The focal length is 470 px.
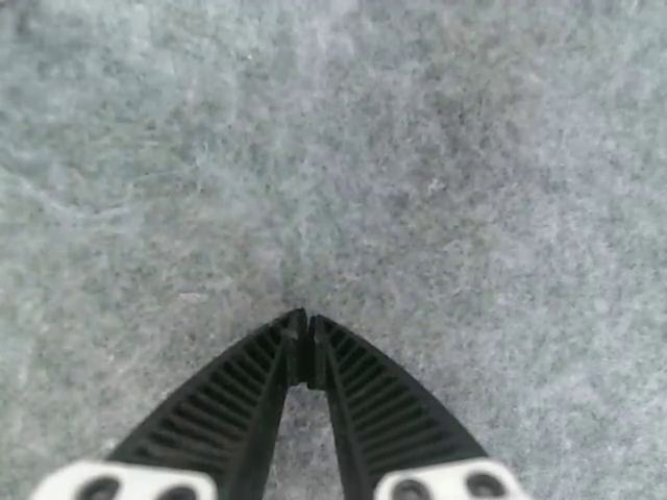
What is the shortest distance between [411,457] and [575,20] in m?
0.127

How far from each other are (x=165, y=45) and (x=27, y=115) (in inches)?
1.37

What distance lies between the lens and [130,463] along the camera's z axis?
73 mm

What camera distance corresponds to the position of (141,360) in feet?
0.377

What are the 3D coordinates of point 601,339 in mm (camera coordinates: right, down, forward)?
(79, 27, 144)

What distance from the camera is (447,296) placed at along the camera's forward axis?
132 millimetres

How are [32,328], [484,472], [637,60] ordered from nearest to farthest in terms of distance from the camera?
1. [484,472]
2. [32,328]
3. [637,60]

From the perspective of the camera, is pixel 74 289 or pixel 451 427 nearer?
pixel 451 427

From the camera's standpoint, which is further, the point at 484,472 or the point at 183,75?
the point at 183,75

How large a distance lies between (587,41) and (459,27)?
40 millimetres

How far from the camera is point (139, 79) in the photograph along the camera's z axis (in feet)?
0.365

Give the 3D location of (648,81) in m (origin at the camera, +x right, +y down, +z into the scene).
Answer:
(0.091, -0.050, 0.141)

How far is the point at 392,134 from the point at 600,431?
11.2 cm

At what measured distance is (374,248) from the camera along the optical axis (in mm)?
126

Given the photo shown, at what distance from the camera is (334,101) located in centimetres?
12.1

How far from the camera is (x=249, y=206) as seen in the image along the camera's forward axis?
11.8 cm

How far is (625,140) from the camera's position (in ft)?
0.461

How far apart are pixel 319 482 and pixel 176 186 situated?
0.277 feet

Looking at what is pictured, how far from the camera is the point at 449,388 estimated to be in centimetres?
13.4

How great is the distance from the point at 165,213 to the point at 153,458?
5.9 centimetres

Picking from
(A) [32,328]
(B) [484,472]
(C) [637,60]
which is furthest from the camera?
(C) [637,60]

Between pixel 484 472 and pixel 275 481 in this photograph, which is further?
pixel 275 481

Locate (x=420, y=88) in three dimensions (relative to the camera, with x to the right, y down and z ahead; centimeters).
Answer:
(2.0, -4.3, 12.5)
